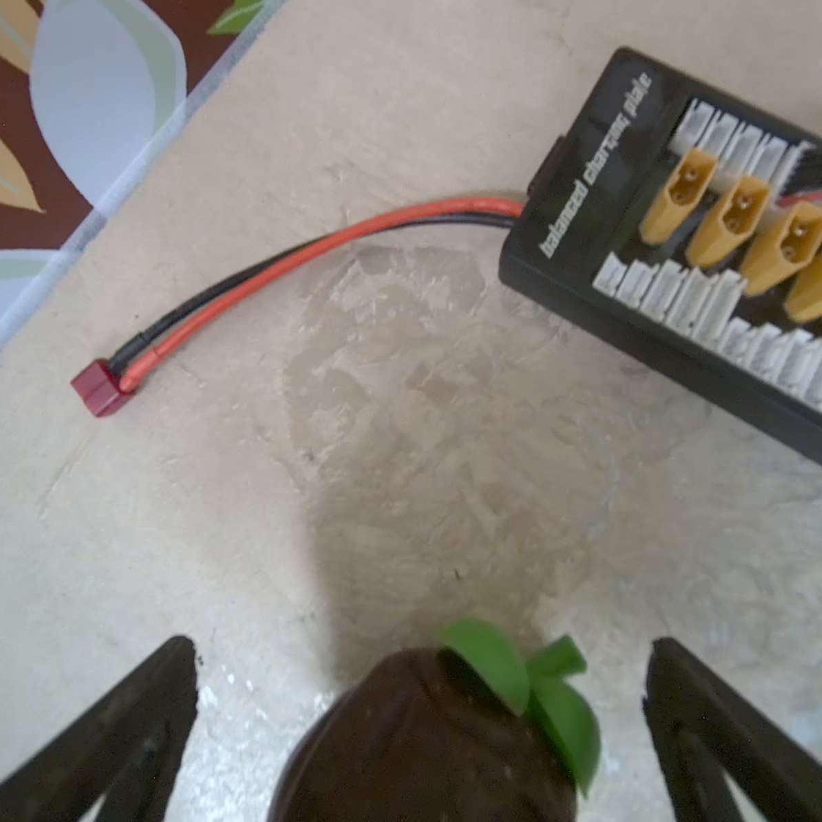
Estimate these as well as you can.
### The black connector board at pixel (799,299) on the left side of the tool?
no

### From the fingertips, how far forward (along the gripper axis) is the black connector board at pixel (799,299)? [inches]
2.0

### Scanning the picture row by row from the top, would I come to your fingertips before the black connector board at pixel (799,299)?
no

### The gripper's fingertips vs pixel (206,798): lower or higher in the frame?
higher

